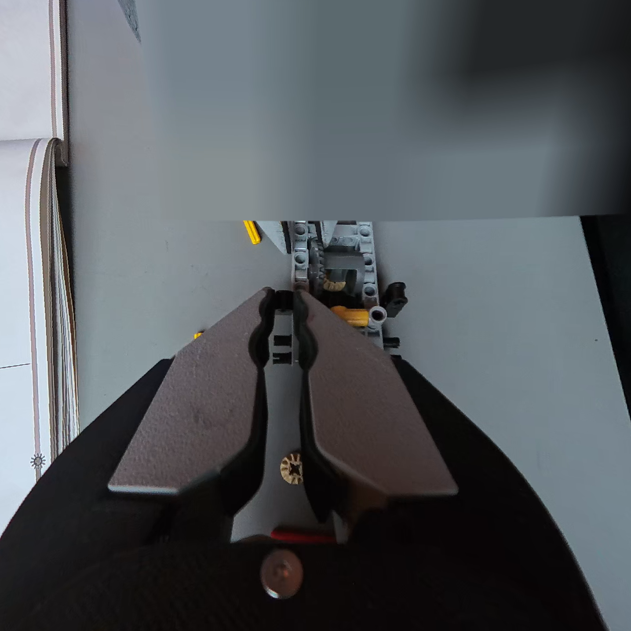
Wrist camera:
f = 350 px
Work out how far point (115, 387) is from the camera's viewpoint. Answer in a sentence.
Measured from the camera, point (115, 387) is 15.6 centimeters away.
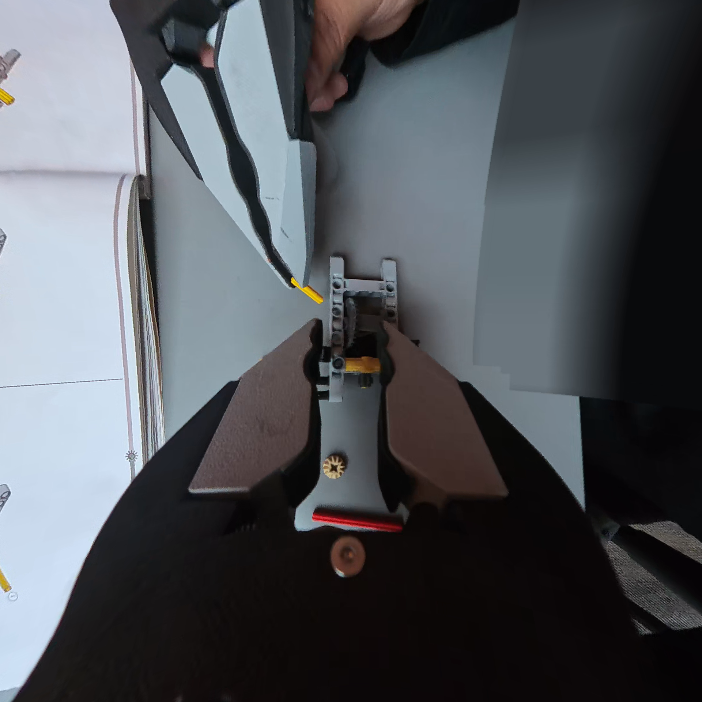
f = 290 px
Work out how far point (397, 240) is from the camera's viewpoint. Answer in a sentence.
Measured from the camera, point (397, 240) is 19.1 centimeters away.
